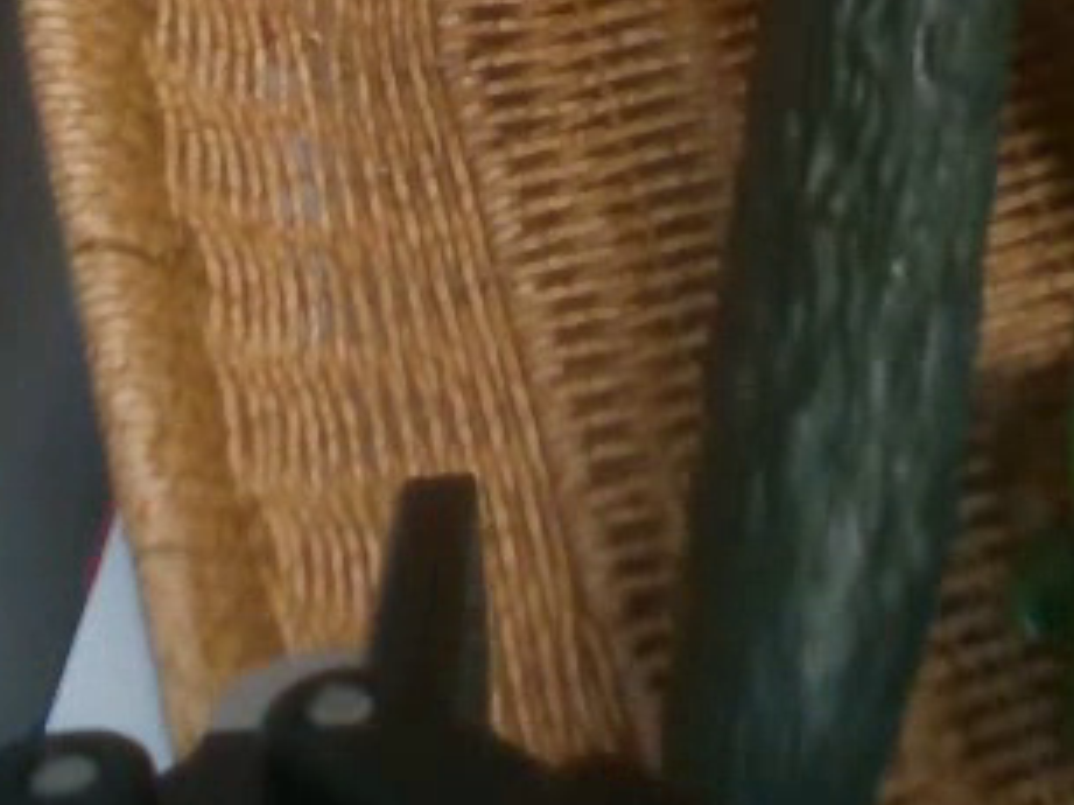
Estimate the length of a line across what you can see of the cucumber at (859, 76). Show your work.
Real size ≈ 2.9 cm
Opposite edges: (757, 61), (1002, 99)
Apparent size = √((1002 - 757)² + (99 - 61)²) = 248 px
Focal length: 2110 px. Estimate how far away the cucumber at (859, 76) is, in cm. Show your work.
Depth = focal length · real size / apparent size = 2110 · 2.9 / 248 = 24.7 cm
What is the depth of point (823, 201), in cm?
24.5
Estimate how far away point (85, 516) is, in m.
0.449
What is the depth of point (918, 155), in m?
0.244
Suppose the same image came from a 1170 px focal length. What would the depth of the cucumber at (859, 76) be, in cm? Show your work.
Depth = focal length · real size / apparent size = 1170 · 2.9 / 248 = 13.7 cm
